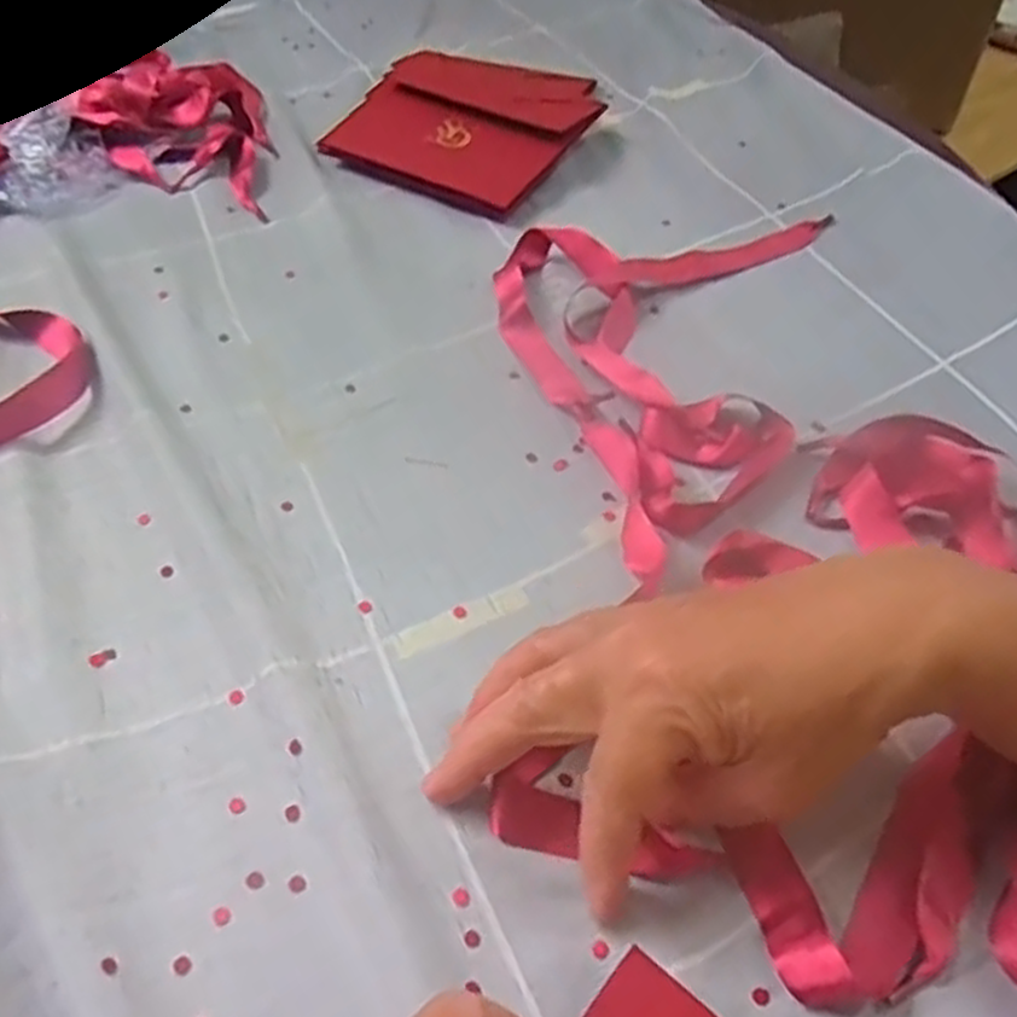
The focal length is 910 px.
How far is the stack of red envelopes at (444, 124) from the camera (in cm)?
62.3
